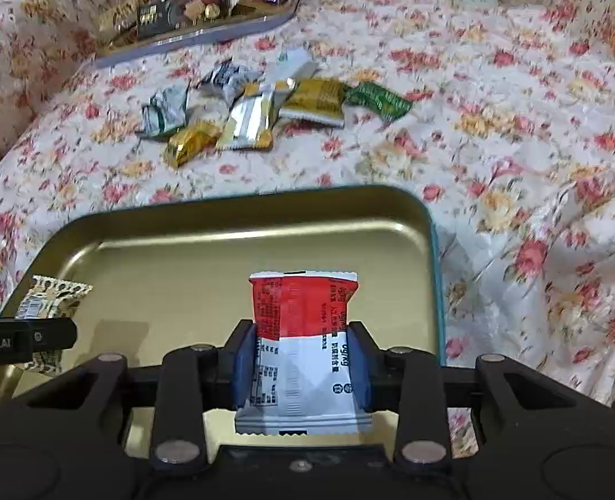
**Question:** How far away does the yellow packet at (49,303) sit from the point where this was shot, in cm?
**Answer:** 22.8 centimeters

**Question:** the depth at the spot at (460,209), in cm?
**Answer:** 26.6 centimeters

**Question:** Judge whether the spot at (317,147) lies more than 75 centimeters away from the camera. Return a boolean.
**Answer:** false

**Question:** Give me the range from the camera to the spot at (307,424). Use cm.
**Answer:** 12.8 centimeters

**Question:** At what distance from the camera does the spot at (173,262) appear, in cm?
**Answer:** 30.4 centimeters

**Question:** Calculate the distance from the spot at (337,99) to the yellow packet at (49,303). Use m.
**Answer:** 0.268 meters

